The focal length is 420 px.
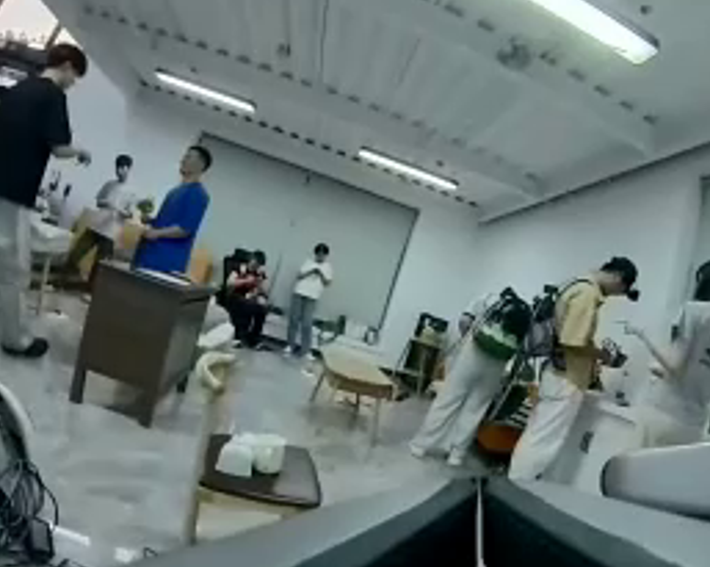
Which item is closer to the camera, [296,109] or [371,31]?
[371,31]

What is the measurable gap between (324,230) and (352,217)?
1.274 ft

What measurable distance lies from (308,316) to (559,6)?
474.3cm

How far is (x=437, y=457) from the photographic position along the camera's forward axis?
291.1cm

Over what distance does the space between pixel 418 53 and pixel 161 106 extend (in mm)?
3658

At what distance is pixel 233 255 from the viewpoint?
5.537 metres

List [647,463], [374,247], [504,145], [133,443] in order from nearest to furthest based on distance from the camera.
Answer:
[647,463]
[133,443]
[504,145]
[374,247]

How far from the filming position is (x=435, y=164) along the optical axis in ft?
15.265

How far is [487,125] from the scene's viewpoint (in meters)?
3.684

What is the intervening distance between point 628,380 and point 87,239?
553.7cm

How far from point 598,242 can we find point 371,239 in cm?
285.9

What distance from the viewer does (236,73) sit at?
4183 mm

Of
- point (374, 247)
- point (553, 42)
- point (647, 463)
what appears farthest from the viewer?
point (374, 247)

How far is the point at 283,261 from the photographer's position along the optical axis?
5.438m

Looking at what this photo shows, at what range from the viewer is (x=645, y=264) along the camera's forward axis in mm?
2604

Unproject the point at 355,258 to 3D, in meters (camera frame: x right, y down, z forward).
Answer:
(-0.006, -0.315, 5.380)

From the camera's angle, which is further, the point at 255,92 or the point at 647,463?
the point at 255,92

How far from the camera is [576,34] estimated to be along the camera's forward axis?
2.067 m

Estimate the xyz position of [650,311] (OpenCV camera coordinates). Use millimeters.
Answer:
(2046, 211, 2430)

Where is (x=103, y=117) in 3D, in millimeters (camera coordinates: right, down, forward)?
(-3222, -1996, 4948)

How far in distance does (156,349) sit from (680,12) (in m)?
3.281

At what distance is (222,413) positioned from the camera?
278.2cm
